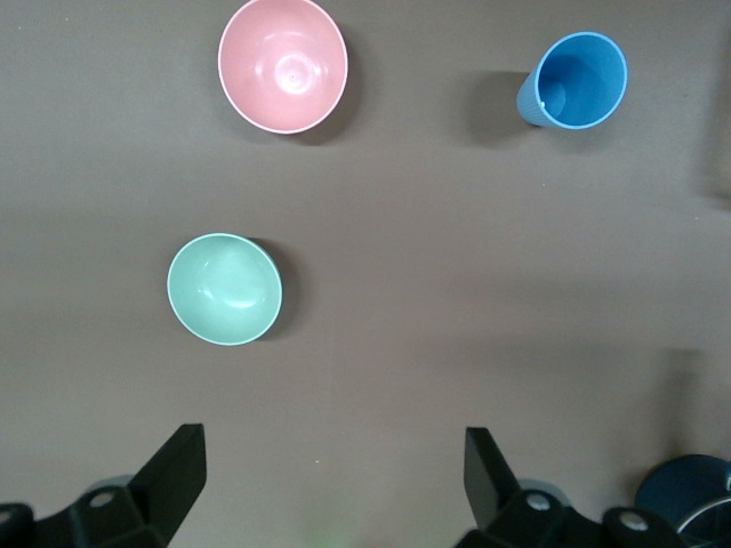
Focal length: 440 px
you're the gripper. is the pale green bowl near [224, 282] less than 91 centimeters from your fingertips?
yes
